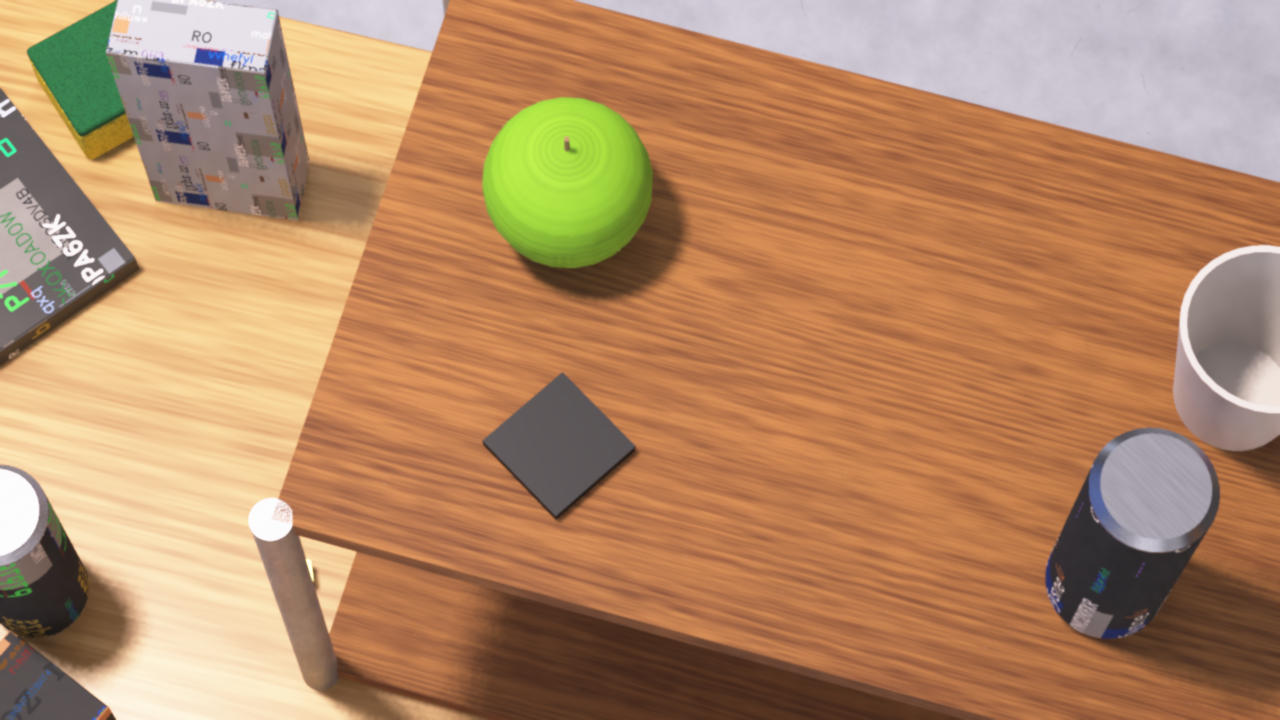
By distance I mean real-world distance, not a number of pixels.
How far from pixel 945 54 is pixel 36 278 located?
1.101 metres

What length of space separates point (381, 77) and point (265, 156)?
0.431 feet

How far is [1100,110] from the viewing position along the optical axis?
8.257 feet

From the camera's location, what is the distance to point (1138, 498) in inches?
47.07

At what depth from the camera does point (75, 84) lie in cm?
165.0

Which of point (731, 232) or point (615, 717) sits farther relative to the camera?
point (615, 717)

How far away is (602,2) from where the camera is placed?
2548 mm

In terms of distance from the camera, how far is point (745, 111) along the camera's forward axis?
1.404m

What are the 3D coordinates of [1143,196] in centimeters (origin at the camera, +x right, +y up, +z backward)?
(23.5, 7.6, -139.1)

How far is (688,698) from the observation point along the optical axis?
5.090 ft

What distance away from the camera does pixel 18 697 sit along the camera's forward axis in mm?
1533

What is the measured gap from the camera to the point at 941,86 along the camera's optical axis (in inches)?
99.33

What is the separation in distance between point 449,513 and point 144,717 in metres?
0.310

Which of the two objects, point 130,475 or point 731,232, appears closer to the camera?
point 731,232

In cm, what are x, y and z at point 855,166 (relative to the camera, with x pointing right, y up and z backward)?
(10.1, 9.0, -139.5)

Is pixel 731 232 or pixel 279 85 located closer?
pixel 731 232

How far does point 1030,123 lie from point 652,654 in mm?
355
